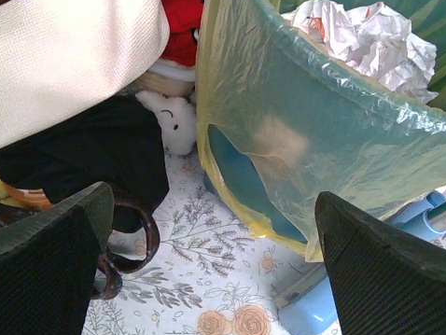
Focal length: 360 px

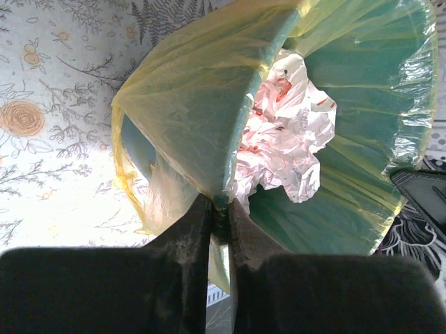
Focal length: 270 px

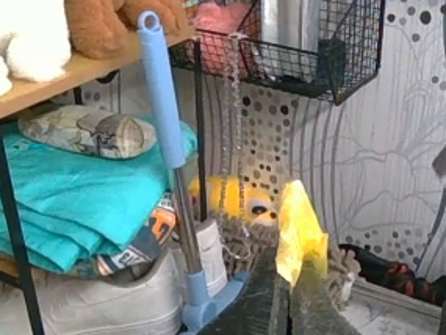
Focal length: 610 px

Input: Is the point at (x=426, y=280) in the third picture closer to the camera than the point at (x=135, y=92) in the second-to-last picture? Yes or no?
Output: no
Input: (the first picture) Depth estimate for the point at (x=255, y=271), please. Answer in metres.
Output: roughly 0.394 m
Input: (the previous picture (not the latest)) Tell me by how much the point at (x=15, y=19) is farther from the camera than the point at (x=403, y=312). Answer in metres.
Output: roughly 0.240 m
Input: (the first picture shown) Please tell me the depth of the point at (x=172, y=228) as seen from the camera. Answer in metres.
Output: roughly 0.396 m
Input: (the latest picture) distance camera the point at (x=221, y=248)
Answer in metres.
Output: roughly 0.773 m
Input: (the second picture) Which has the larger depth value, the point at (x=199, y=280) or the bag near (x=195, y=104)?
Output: the bag near (x=195, y=104)
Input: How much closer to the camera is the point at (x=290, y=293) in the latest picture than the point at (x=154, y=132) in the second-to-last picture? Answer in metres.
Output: 0.049 m
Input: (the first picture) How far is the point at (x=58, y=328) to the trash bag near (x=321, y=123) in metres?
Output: roughly 0.142 m
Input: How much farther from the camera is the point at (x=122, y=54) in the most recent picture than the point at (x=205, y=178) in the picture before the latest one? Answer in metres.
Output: 0.488 m
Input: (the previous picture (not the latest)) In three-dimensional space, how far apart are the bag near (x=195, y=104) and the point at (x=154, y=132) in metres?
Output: roughly 0.035 m
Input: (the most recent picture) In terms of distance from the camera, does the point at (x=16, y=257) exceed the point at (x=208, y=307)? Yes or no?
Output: no
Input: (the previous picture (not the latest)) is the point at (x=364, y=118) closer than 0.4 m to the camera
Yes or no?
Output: yes
